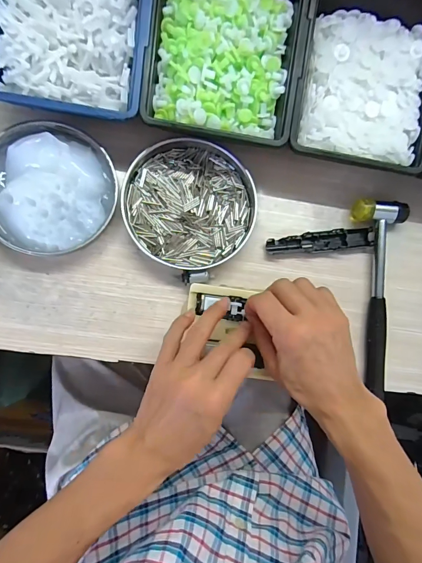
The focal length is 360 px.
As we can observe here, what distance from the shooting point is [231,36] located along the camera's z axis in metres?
0.36

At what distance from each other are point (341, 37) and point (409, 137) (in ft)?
0.39

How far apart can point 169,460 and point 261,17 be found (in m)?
0.41

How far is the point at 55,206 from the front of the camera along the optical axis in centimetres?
35.7

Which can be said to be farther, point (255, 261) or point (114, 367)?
point (114, 367)

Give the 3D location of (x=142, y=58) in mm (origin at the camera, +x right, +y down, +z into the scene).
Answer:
(-63, -203, 349)

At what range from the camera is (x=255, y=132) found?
375 mm

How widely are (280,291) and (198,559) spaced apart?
25.5 cm

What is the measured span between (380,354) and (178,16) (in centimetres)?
39.7

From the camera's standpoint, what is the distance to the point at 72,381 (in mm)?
482

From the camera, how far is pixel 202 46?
349 mm

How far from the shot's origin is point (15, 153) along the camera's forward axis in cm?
36.1

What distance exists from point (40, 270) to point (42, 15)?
22.8cm

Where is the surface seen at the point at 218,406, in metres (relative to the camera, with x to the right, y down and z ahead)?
(0.006, 0.104, 0.284)

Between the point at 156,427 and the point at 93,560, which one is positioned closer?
the point at 156,427

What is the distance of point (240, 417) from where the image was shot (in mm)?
447

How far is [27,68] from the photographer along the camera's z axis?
13.31 inches

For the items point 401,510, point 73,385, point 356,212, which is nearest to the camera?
point 401,510

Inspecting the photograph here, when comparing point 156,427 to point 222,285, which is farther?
point 222,285

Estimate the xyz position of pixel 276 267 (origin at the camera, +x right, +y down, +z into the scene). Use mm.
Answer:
(74, -14, 400)

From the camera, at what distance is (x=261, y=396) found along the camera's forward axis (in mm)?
445

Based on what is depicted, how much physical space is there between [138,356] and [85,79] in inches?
10.64

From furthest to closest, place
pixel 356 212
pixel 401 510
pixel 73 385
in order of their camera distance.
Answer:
pixel 73 385 > pixel 356 212 > pixel 401 510
